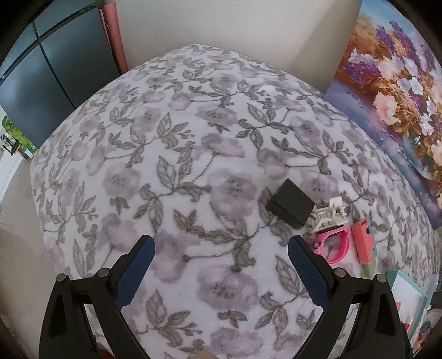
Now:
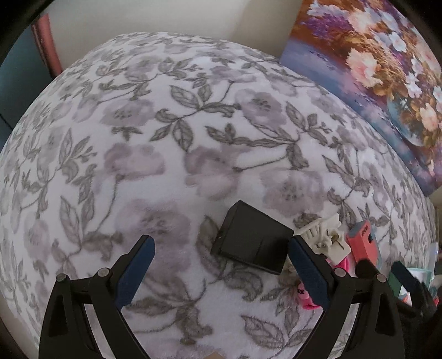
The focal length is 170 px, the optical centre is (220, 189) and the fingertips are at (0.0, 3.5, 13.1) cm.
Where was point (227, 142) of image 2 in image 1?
[283, 149]
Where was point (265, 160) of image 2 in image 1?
[304, 164]
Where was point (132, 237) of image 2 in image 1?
[218, 190]
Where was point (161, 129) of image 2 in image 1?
[242, 131]
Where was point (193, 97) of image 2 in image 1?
[263, 116]
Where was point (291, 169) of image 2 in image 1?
[319, 173]
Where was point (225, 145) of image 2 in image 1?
[281, 150]
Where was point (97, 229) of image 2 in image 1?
[191, 181]
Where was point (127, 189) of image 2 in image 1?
[220, 161]
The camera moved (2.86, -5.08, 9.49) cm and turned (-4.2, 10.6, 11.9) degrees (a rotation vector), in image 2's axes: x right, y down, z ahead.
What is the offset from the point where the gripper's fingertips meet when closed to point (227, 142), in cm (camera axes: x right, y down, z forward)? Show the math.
Match in image 1: (283, 149)
Lens distortion: too large to triangulate
Estimated depth ≈ 16.6 cm
Right of the camera ≈ 0.8 cm
Down from the camera ≈ -4.7 cm
From the fingertips = (right, down, depth) - fingertips = (0.8, -4.7, 16.6) - (0.0, 3.5, 13.1) = (0.8, -8.2, 3.5) cm
Between the fingers? no
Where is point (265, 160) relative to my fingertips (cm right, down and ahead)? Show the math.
Match in image 1: (304, 164)
Lens distortion: too large to triangulate
Estimated depth ≈ 16.3 cm
Right of the camera ≈ 4.5 cm
Down from the camera ≈ -2.9 cm
From the fingertips = (right, down, depth) - fingertips = (4.5, -2.9, 16.3) - (0.0, 3.5, 13.1) = (4.5, -6.4, 3.2) cm
Between the fingers? no
